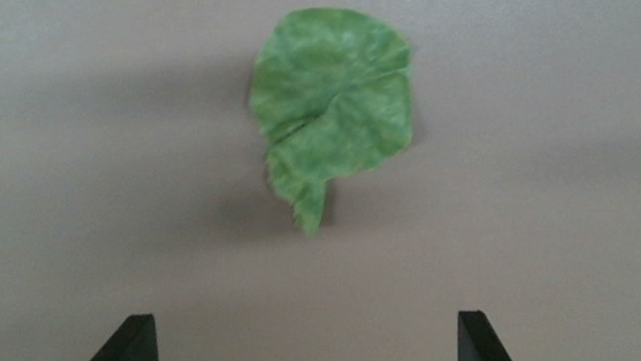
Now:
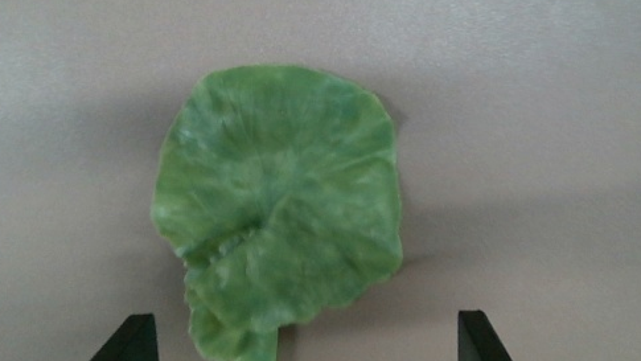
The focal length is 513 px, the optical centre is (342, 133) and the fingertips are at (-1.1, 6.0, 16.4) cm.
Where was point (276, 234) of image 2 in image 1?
[331, 118]
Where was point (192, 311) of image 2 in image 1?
[272, 167]
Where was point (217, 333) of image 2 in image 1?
[288, 181]
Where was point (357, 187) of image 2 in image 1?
[384, 90]
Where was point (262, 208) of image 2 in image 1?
[321, 102]
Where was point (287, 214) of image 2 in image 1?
[338, 106]
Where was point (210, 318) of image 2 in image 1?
[284, 172]
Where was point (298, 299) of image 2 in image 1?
[341, 161]
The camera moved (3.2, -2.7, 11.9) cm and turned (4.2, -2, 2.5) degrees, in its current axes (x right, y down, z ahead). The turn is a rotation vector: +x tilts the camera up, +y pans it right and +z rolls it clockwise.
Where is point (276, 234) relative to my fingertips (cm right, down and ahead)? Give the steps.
Match in image 1: (331, 118)
Lens distortion: small
Corrected for the turn = (331, 118) rotated by (-4.2, 2, -2.5) degrees = (349, 156)
Shift in y = 156 - 234 = -78 px
Pixels from centre = 156 - 133 = 23 px
Depth = (focal length * move down - pixels from centre * move ahead) / shift = (513 * (-2.7) - 23 * 11.9) / (-78) = (-1385.1 - 273.7) / (-78) = -1658.8 / (-78) = 21.3 cm
Right of the camera = (x - centre x) * depth / focal length = (276 - 342) * 21.3 / 513 = -2.7 cm
Down from the camera = (y - centre y) * depth / focal length = (234 - 133) * 21.3 / 513 = 4.2 cm
Offset = (right, down, depth) - fingertips = (-2.7, 4.2, 21.3) - (-1.1, 6.0, 16.4) = (-1.6, -1.8, 4.9) cm
Between the fingers? no
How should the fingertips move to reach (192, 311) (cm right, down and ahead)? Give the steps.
Match in image 1: (272, 167)
Lens distortion: small
Corrected for the turn = (272, 167) rotated by (-4.2, 2, -2.5) degrees = (292, 207)
Shift in y = 207 - 311 = -104 px
Pixels from centre = 207 - 133 = 74 px
Depth = (focal length * move down - pixels from centre * move ahead) / shift = (513 * (-2.7) - 74 * 11.9) / (-104) = (-1385.1 - 880.6) / (-104) = -2265.7 / (-104) = 21.8 cm
Right of the camera = (x - centre x) * depth / focal length = (192 - 342) * 21.8 / 513 = -6.4 cm
Down from the camera = (y - centre y) * depth / focal length = (311 - 133) * 21.8 / 513 = 7.6 cm
Offset = (right, down, depth) - fingertips = (-6.4, 7.6, 21.8) - (-1.1, 6.0, 16.4) = (-5.3, 1.6, 5.4) cm
Between the fingers? no
